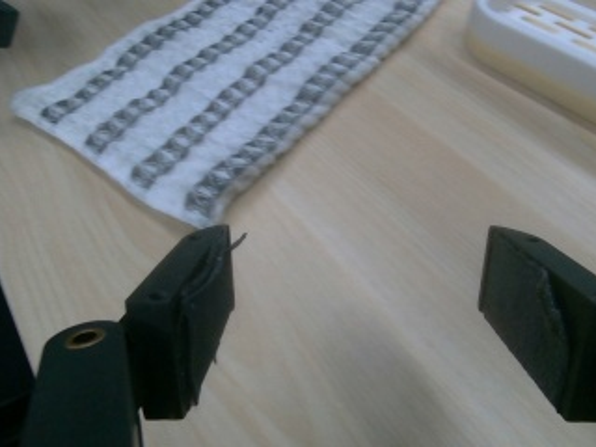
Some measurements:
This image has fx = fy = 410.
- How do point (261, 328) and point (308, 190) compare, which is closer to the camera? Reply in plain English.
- Checking point (261, 328) against point (308, 190), the one with less depth is point (261, 328).
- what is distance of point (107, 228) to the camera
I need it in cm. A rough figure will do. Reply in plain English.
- In camera coordinates, point (107, 228) has a depth of 18 centimetres.
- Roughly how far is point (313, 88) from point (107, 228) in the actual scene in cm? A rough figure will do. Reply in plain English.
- Point (313, 88) and point (107, 228) sit about 12 centimetres from each other.
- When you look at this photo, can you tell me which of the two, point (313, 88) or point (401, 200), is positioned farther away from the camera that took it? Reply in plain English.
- Comparing point (313, 88) with point (401, 200), the object at greater depth is point (313, 88).
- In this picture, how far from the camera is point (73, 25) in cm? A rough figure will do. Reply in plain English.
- Point (73, 25) is at a depth of 27 centimetres.
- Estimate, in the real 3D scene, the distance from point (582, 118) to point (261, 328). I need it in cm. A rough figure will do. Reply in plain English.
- A straight line from point (582, 118) to point (261, 328) would be 18 centimetres long.
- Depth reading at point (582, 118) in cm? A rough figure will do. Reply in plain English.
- From the lens, point (582, 118) is about 19 centimetres away.
